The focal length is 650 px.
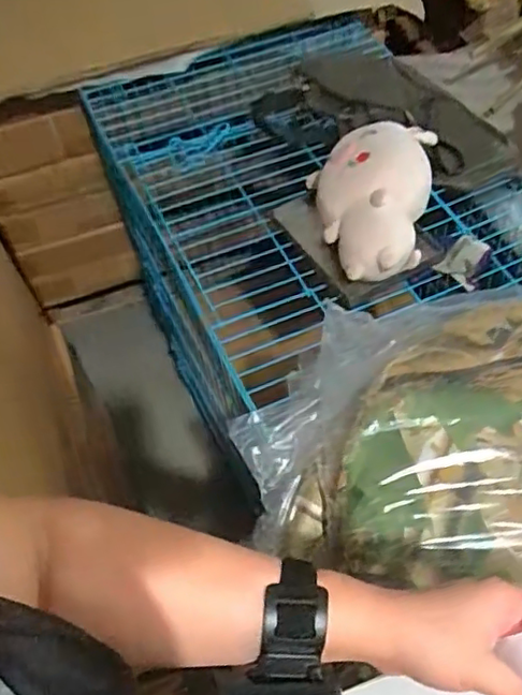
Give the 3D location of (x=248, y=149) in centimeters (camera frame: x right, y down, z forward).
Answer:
(-1.4, -32.6, 116.1)

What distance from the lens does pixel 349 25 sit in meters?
1.32

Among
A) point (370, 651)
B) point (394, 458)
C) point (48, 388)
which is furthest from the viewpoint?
point (48, 388)

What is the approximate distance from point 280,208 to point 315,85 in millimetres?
330

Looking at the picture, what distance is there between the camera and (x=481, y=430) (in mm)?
591

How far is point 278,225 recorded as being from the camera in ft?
3.34

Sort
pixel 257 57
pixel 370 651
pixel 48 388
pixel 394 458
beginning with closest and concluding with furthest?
1. pixel 370 651
2. pixel 394 458
3. pixel 257 57
4. pixel 48 388

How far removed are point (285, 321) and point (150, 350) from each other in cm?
113.8

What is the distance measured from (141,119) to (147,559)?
3.709 ft

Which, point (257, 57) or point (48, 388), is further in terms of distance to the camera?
point (48, 388)

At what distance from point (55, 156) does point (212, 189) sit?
451 millimetres

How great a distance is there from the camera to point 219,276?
1.03 metres

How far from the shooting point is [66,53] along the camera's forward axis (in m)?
1.64

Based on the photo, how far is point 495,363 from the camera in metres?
0.63

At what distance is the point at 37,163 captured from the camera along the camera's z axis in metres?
1.41

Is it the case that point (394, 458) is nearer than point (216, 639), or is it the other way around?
point (216, 639)

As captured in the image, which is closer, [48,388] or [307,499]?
[307,499]

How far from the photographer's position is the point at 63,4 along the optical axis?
4.964 feet

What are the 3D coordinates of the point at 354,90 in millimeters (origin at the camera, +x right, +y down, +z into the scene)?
(170, -440, 1189)

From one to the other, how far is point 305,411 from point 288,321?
0.790 ft

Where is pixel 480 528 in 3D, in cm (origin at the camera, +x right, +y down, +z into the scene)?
(19.4, 16.0, 54.2)

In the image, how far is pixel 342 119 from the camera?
113.2 centimetres

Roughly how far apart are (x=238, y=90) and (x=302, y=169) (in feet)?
0.95
